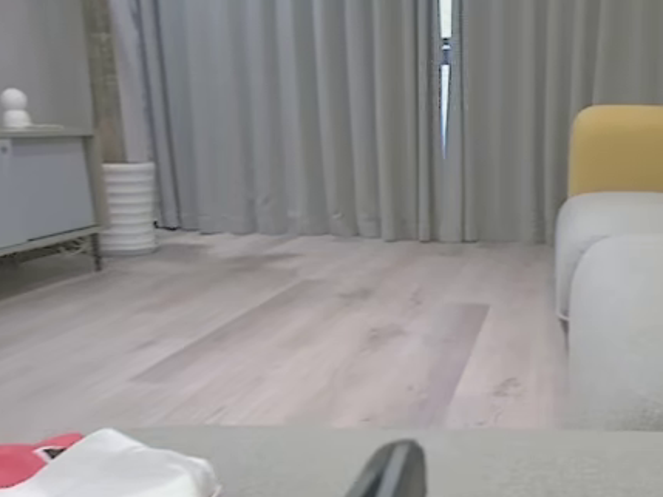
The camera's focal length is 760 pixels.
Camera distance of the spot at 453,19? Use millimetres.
3690mm from the camera.
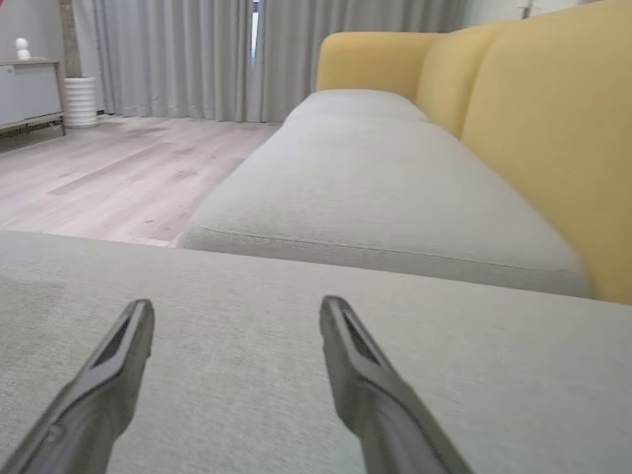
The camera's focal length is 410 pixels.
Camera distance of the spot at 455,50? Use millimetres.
1758mm from the camera.
